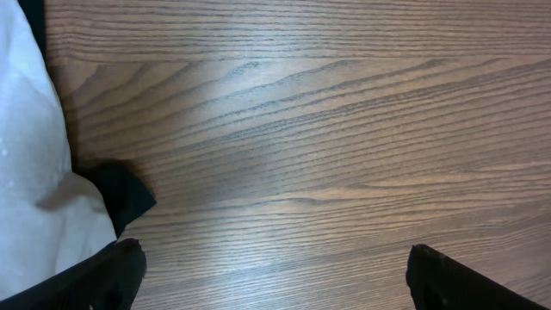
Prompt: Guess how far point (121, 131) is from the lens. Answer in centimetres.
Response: around 22cm

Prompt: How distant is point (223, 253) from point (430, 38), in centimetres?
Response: around 28cm

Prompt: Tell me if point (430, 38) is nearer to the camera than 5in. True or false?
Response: false

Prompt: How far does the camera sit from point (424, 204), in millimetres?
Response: around 307mm

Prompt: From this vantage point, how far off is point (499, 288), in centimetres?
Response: around 6cm

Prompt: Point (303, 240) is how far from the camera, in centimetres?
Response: around 28cm

